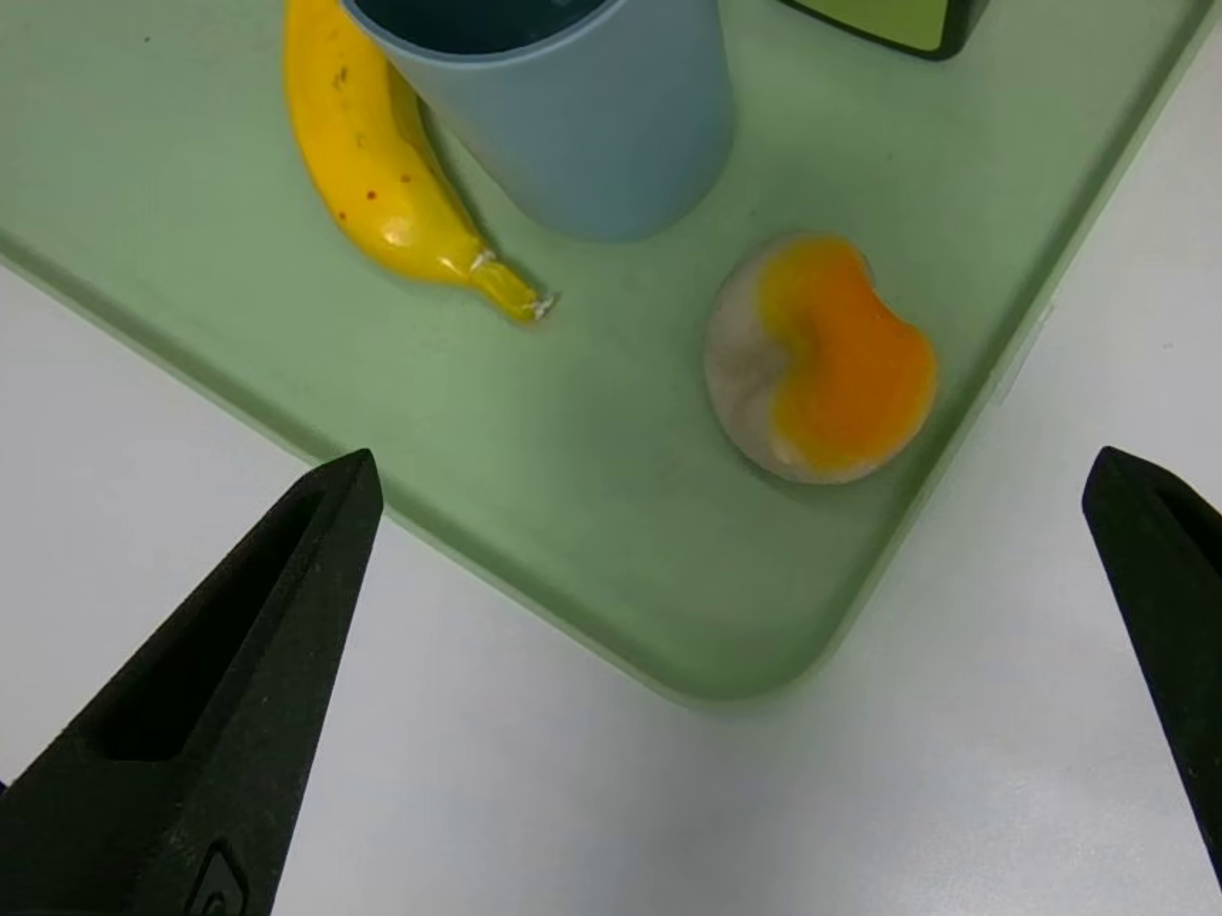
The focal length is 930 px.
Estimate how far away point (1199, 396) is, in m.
0.235
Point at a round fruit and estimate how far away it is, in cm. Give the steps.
Location: (819, 356)
Endpoints: (736, 269), (885, 462)
Size in the image = sqrt((885 - 736)^2 + (462 - 269)^2) = 244 px
Actual size: about 5.8 cm
Depth = focal length * actual size / size in the image = 930 * 5.8 / 244 = 22.1 cm
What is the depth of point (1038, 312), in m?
0.238
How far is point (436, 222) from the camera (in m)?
0.252
